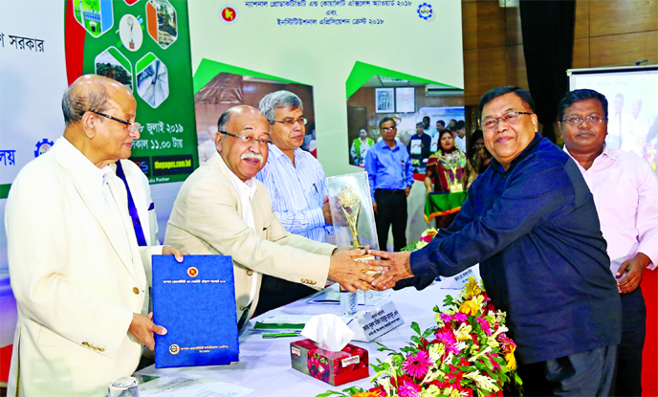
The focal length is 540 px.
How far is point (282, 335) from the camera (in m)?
2.289
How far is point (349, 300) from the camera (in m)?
2.604
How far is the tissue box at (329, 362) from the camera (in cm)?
179.0
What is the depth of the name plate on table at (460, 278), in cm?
308.6
